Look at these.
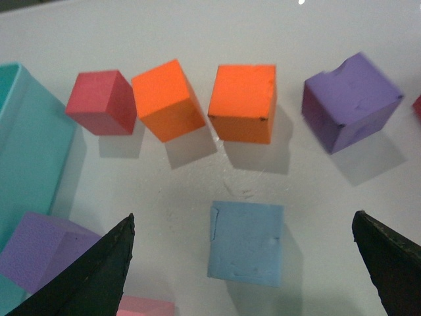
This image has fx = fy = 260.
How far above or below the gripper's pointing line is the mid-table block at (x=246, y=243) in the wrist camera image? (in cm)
I'd say 8.8 centimeters down.
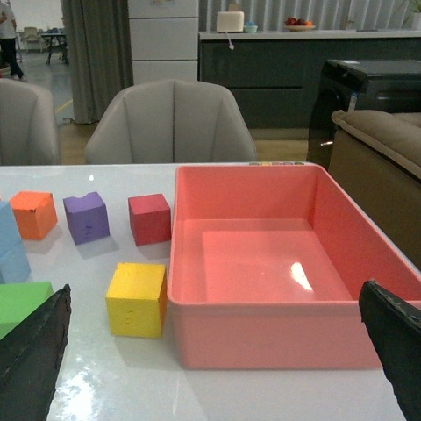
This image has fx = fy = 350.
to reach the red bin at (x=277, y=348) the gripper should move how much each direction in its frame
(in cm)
I'd say 9.6 centimeters to the right, 21.7 centimeters down and 15.7 centimeters forward.
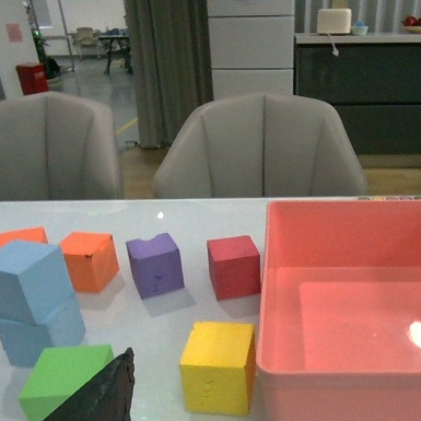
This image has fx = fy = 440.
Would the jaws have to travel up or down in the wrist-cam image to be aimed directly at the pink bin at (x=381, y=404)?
Camera frame says down.
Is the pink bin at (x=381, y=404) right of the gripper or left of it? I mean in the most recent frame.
Going by the photo, right.
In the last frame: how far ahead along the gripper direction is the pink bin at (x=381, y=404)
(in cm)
Approx. 15.5 centimeters.
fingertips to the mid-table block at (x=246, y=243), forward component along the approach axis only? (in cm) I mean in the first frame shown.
6.9 centimeters forward.
